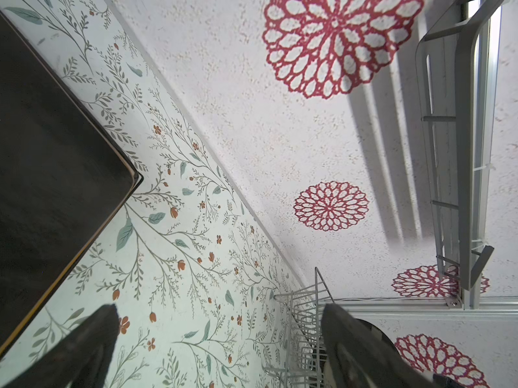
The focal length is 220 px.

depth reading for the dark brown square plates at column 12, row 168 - 12 cm
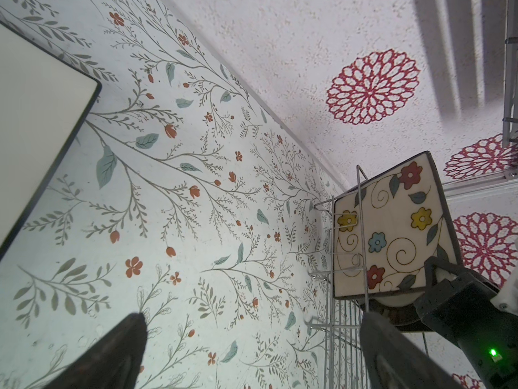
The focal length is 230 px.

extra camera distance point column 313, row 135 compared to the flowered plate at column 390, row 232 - 21 cm
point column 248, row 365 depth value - 29 cm
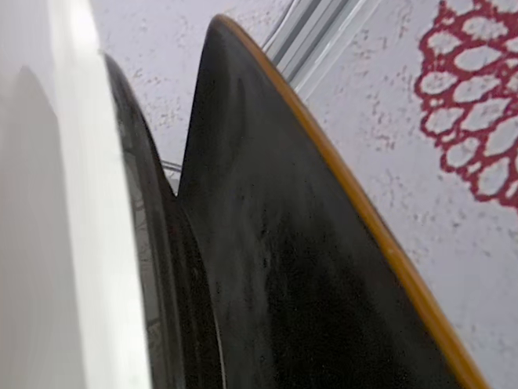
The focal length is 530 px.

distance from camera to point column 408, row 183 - 46 cm
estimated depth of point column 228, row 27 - 21 cm
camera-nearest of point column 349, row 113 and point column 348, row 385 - point column 348, row 385
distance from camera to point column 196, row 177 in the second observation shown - 29 cm
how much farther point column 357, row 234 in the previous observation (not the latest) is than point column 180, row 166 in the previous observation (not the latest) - 17 cm
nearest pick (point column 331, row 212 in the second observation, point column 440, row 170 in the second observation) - point column 331, row 212 in the second observation
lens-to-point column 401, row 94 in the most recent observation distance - 47 cm
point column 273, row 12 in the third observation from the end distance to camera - 34 cm
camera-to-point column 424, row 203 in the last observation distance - 45 cm
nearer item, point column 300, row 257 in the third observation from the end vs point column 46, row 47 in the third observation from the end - point column 46, row 47 in the third observation from the end
